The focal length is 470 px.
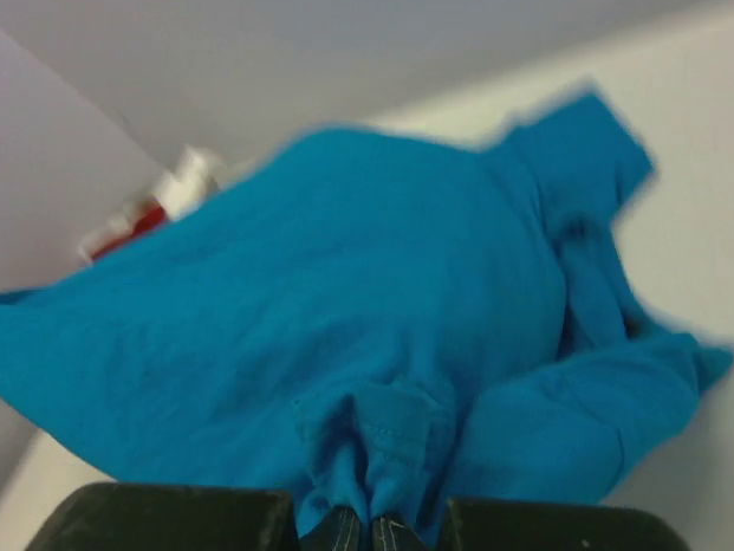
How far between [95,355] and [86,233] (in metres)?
0.627

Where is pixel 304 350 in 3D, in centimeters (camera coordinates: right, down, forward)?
(-3.7, 4.4, 27.4)

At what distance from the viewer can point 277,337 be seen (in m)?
0.283

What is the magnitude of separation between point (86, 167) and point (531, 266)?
31.61 inches

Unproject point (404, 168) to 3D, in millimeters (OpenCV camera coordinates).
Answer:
(30, -86, 376)

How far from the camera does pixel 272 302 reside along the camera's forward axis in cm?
30.4

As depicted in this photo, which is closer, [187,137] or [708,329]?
[708,329]

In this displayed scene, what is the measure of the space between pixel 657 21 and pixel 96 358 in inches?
18.82

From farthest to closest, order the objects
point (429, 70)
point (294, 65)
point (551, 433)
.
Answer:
1. point (294, 65)
2. point (429, 70)
3. point (551, 433)

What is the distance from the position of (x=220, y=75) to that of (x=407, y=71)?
31.8cm

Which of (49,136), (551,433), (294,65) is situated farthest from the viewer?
(49,136)

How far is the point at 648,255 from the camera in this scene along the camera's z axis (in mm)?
284

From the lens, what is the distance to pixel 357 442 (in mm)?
135

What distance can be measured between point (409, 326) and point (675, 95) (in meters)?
0.261

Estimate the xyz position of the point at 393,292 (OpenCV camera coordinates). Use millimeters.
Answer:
(16, 11, 287)

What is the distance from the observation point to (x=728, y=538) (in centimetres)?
20.7

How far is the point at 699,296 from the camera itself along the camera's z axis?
25.9cm

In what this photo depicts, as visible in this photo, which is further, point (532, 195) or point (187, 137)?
point (187, 137)

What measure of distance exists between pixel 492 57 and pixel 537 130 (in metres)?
0.129

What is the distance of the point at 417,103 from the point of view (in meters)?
0.485

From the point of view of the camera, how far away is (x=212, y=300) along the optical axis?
30.8 cm

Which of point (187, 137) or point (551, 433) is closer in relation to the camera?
point (551, 433)

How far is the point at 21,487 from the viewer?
21.35 inches
